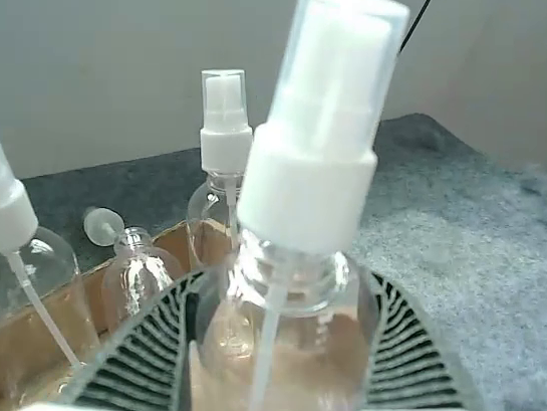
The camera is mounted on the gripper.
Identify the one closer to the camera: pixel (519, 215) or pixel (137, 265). Pixel (137, 265)
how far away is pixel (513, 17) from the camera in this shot 51.9 cm
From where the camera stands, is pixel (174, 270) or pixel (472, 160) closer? Pixel (174, 270)
